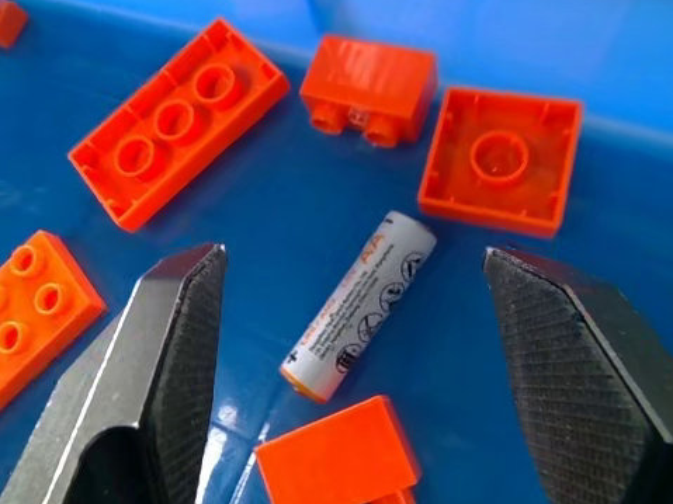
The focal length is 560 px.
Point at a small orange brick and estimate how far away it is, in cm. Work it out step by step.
Position in the image: (339, 466)
Opposite edges: (270, 496), (403, 439)
Apparent size = √((403 − 270)² + (496 − 439)²) = 145 px
Actual size ≈ 3.2 cm
Distance = focal length × actual size / apparent size = 560 × 3.2 / 145 = 12.4 cm
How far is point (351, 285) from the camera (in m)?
0.137
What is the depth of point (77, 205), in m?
0.184
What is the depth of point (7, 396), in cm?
16.5
